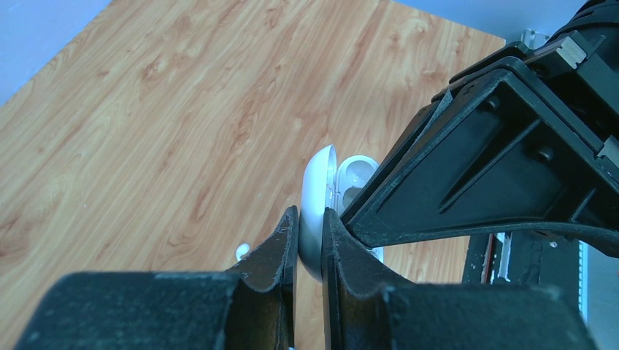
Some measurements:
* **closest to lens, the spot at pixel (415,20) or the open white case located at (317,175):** open white case located at (317,175)
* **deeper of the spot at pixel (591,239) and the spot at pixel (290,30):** spot at pixel (290,30)
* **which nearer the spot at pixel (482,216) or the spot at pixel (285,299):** spot at pixel (285,299)
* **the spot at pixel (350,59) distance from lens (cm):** 56.0
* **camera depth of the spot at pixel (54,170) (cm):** 42.9
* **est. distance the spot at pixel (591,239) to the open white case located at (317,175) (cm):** 11.4
